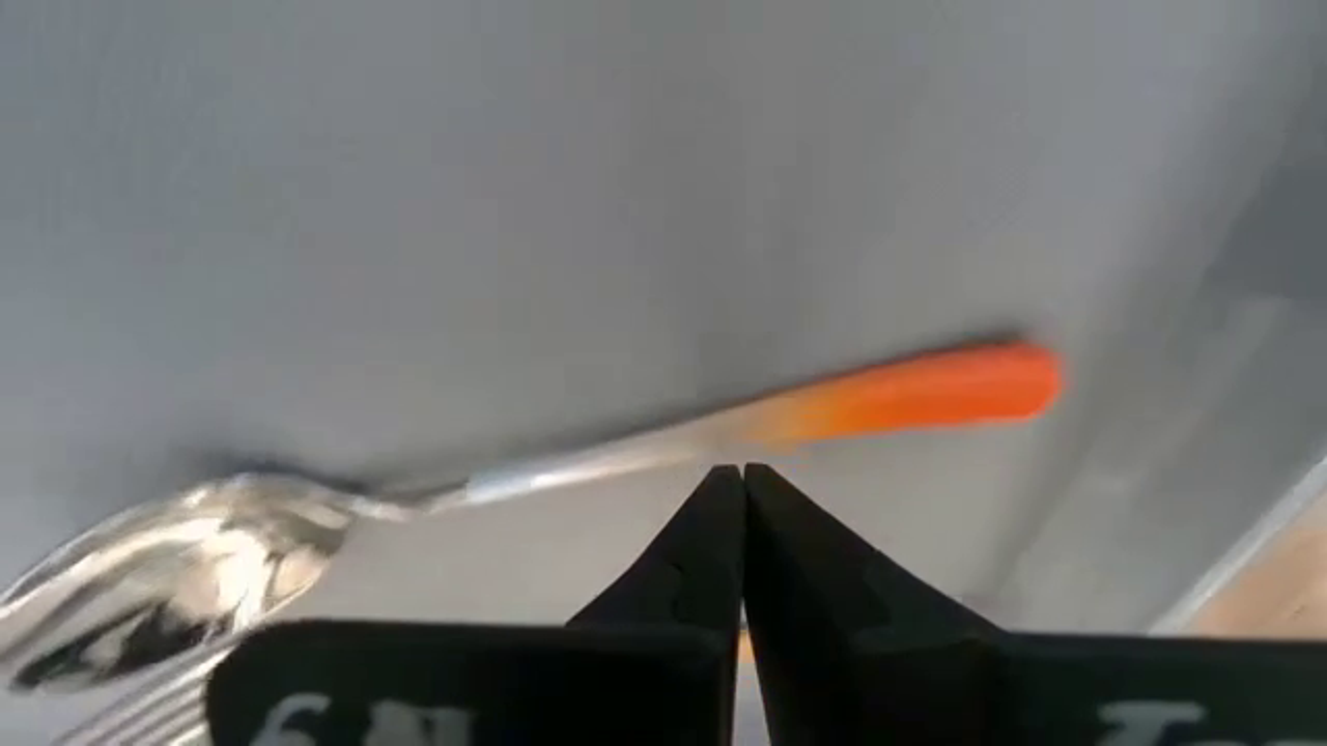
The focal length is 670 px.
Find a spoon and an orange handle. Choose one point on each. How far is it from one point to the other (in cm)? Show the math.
Spoon: pixel (204, 558), depth ≈ 12.6 cm
Orange handle: pixel (992, 382), depth ≈ 11.7 cm
Difference in the image plane ≈ 14.8 cm
Depth difference = 12.6 − 11.7 = 0.9 cm
Distance = √(difference in the image plane² + depth difference²) = √(14.8² + 0.9²) = 14.8 cm
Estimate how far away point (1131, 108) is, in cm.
8.9
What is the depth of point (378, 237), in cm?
9.2
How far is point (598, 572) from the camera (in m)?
0.15
